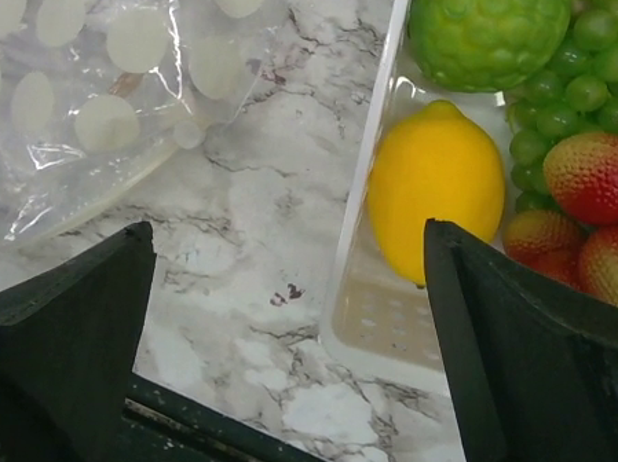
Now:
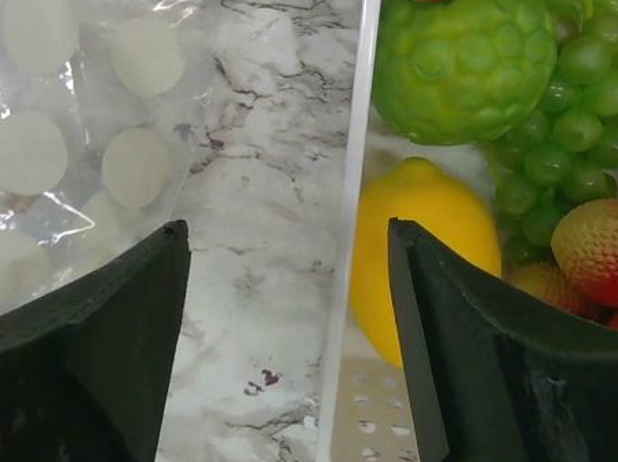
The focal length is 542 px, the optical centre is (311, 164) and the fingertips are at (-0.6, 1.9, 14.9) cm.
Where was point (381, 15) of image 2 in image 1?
out of view
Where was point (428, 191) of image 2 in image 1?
[447, 124]
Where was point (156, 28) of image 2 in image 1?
out of view
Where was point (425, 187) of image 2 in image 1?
[445, 121]
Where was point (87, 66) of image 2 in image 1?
out of view
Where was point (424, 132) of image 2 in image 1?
[449, 71]
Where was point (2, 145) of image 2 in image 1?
[119, 33]
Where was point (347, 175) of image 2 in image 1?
[372, 101]
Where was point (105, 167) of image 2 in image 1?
[192, 60]
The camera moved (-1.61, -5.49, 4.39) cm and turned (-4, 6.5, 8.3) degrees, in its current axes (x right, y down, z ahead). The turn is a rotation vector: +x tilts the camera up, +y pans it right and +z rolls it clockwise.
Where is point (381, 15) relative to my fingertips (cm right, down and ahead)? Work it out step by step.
In image 1: out of view, so can't triangulate
Depth by eye ≈ 19.8 cm
Right of the camera = (x - centre x) × depth / focal length = (381 - 311) × 19.8 / 542 = 2.6 cm
Down from the camera = (y - centre y) × depth / focal length = (15 - 164) × 19.8 / 542 = -5.4 cm
Offset = (right, down, depth) - fingertips = (2.6, -5.4, 19.8) - (-0.6, 1.9, 14.9) = (3.2, -7.3, 4.9) cm
Would the fingertips close on that exact spot? no
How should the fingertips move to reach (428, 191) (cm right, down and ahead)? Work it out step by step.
In image 1: (447, 124)
Lens distortion: small
With the camera's turn undone = (447, 124) rotated by (4, -6.5, -8.3) degrees = (374, 72)
Parallax in y = 72 - 191 = -119 px
Pixels from centre = 72 - 164 = -92 px
Depth = (focal length × move down - pixels from centre × move ahead) / parallax = (542 × (-5.49) - (-92) × 4.39) / (-119) = (-2975.58 - (-403.88)) / (-119) = -2571.7 / (-119) = 21.6 cm
Right of the camera = (x - centre x) × depth / focal length = (428 - 311) × 21.6 / 542 = 4.7 cm
Down from the camera = (y - centre y) × depth / focal length = (191 - 164) × 21.6 / 542 = 1.1 cm
Offset = (right, down, depth) - fingertips = (4.7, 1.1, 21.6) - (-0.6, 1.9, 14.9) = (5.3, -0.8, 6.7) cm
Would the fingertips close on that exact spot? no
